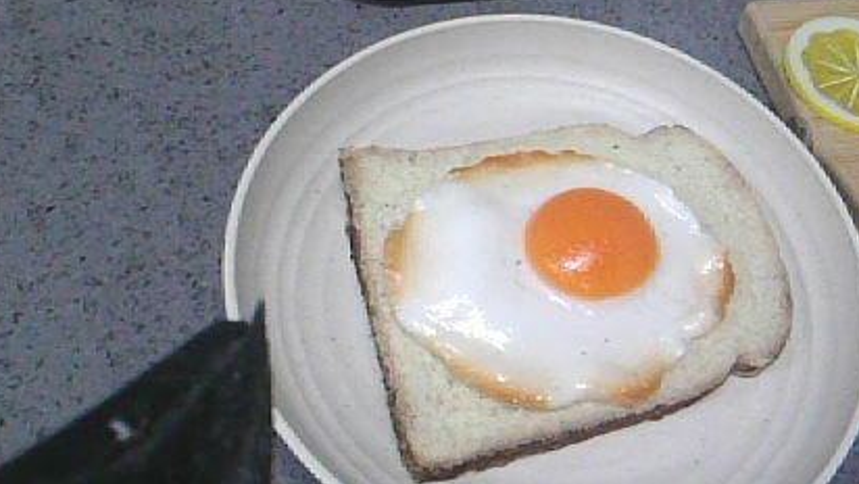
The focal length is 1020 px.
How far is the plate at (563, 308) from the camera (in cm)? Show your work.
True size ≈ 19.3 cm
Endpoints: (255, 154), (846, 450)
Size in pixels = √((846 − 255)² + (450 − 154)²) = 661 px
Distance from the camera = focal length × true size / size in pixels = 1020 × 19.3 / 661 = 29.8 cm
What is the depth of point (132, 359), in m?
0.293
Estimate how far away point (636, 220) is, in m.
0.323
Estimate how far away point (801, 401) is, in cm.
31.8
